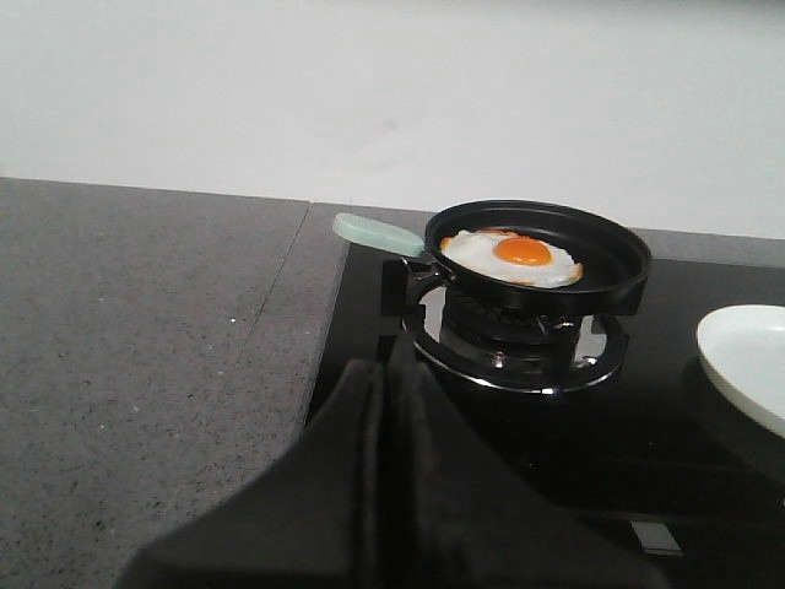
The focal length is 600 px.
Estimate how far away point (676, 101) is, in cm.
67.6
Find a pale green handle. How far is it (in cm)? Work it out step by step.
Pixel: (379, 232)
Edge pixels: (334, 224), (423, 246)
Apparent size = √((423 − 334)² + (246 − 224)²) = 92 px
Real size ≈ 6.3 cm
Depth = focal length × real size ÷ apparent size = 600 × 6.3 ÷ 92 = 41.1 cm
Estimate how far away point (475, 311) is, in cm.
45.5
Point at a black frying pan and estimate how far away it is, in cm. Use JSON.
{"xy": [601, 259], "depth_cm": 48.7}
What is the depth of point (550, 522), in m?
0.066
